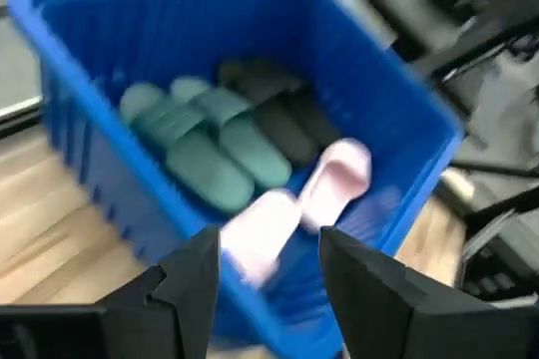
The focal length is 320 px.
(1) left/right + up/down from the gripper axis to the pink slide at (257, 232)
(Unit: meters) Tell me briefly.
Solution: Shift 0.010 m right and 0.164 m down.
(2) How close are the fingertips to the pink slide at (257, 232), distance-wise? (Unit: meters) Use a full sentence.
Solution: From the fingertips, the distance to the pink slide at (257, 232) comes to 0.345 m.
